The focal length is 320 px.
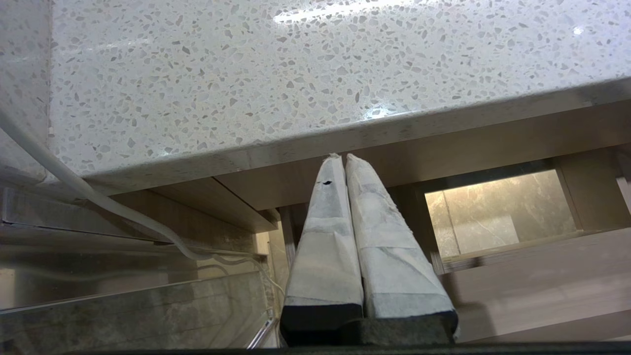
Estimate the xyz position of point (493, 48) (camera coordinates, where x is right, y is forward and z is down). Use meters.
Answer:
(0.094, 0.163, -0.069)

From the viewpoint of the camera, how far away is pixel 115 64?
0.164 metres

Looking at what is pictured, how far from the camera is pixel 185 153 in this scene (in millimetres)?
151

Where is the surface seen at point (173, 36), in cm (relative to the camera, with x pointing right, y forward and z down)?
(-7.1, 16.6, -7.6)

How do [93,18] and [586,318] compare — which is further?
[586,318]

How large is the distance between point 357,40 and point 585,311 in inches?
33.39

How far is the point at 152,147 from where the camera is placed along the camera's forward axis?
0.153 metres

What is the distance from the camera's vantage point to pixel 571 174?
2.294ft

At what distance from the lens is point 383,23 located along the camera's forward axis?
0.164 metres

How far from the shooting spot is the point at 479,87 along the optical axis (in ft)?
0.511

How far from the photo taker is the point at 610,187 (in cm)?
61.6

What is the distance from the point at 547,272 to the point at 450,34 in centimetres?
75.2

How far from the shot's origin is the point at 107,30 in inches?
6.65

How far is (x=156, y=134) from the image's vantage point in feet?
0.505

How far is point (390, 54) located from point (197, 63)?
9.7 cm

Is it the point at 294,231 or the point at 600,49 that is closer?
the point at 600,49

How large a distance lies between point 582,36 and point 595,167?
2.117ft

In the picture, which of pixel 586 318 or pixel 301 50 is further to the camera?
pixel 586 318

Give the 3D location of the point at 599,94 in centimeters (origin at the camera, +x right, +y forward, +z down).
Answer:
(15.3, 16.6, -4.6)

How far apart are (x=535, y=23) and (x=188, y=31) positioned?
0.183m

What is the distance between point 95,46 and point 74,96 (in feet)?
0.097
